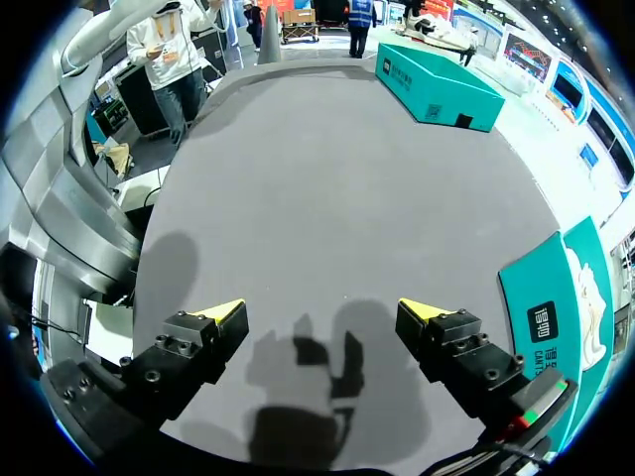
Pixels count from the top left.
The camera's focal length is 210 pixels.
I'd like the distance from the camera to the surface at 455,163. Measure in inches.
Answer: It's roughly 14.8 in from the lens.
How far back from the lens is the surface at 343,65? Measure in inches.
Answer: The camera is 26.7 in from the surface at 343,65.
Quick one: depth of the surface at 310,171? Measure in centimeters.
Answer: 35.9 cm, roughly.
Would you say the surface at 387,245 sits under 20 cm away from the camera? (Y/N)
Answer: N.
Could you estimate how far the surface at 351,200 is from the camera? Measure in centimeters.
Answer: About 32.5 cm from the camera.
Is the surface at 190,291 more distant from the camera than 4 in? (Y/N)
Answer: Y.
